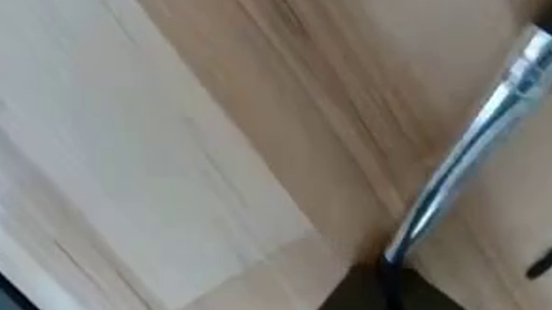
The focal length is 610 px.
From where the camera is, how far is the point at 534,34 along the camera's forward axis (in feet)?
0.244

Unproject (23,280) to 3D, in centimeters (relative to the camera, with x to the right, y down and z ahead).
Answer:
(-3.9, 2.0, 9.7)

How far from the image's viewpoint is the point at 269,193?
8.7 cm

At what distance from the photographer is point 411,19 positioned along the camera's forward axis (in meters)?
0.076

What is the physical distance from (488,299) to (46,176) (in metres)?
0.068

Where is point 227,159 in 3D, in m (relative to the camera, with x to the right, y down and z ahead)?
(-0.006, 0.001, 0.086)

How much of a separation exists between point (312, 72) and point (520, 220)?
37mm

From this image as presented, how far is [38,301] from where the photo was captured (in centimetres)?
9.9

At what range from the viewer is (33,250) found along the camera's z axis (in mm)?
95

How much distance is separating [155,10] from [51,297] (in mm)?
49

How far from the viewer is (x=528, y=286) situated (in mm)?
89

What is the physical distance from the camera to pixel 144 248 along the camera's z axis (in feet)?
0.305

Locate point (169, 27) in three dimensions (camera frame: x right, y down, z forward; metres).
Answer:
(-0.013, -0.016, 0.080)

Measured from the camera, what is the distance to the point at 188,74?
0.082 meters

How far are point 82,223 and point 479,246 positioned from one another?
0.058 meters

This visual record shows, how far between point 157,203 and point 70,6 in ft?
0.094

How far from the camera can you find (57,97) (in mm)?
85

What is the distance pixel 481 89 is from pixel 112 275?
60mm
